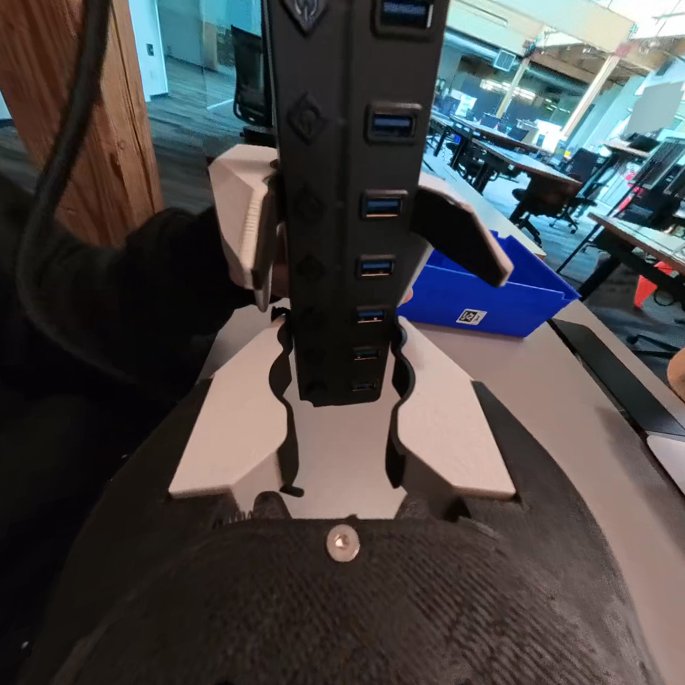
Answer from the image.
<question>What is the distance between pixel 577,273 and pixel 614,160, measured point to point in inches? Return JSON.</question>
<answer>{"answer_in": 95.7}</answer>
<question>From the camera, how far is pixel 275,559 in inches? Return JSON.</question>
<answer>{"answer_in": 1.9}</answer>
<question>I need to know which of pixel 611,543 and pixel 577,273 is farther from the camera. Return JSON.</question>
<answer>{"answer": "pixel 577,273"}</answer>
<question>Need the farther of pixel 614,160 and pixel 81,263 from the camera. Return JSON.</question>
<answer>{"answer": "pixel 614,160"}</answer>
